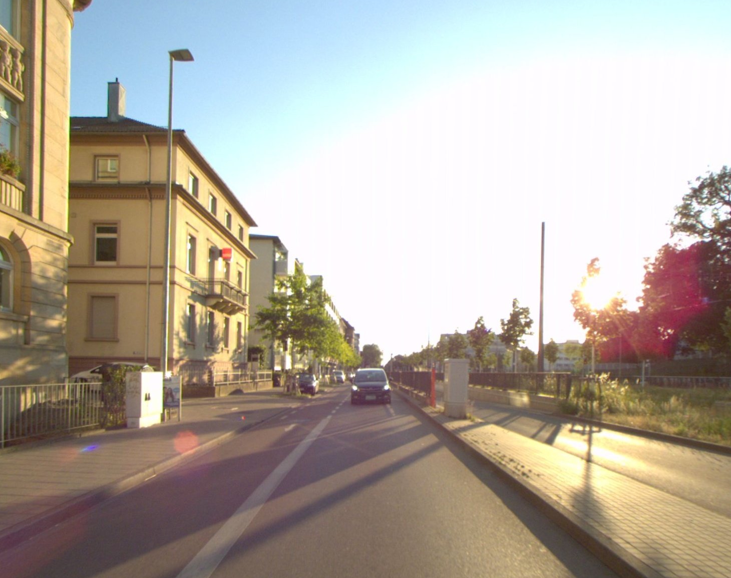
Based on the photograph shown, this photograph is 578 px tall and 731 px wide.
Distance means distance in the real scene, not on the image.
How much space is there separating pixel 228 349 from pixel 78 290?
9.41 m

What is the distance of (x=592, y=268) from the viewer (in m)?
19.7

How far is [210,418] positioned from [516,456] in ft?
32.6

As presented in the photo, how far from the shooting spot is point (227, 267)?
30.7m

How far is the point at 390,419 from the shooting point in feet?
46.5

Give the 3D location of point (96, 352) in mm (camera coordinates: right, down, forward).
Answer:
(-12981, 3103, 21659)

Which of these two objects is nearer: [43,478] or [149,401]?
[43,478]

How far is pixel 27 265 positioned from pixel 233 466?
9543 mm

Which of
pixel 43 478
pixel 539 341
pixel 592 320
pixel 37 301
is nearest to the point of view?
pixel 43 478

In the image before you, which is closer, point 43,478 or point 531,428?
point 43,478

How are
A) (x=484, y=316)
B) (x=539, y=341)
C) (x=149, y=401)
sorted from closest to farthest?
1. (x=149, y=401)
2. (x=539, y=341)
3. (x=484, y=316)

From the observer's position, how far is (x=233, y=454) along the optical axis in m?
8.67

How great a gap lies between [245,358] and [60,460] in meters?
26.4

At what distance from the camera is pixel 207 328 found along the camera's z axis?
26.0m

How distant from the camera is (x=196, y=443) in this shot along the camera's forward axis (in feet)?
30.7

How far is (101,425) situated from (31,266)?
4.91 meters

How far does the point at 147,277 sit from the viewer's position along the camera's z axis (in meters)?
22.1

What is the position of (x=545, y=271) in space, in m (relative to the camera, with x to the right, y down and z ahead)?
(10.06, -0.81, 26.19)

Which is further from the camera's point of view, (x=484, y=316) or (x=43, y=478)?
(x=484, y=316)

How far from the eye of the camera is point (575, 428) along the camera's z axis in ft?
43.8

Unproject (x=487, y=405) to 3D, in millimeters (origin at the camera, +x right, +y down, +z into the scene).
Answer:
(6611, 6375, 24165)

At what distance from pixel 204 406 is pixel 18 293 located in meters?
7.15

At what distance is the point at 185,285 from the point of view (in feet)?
76.8
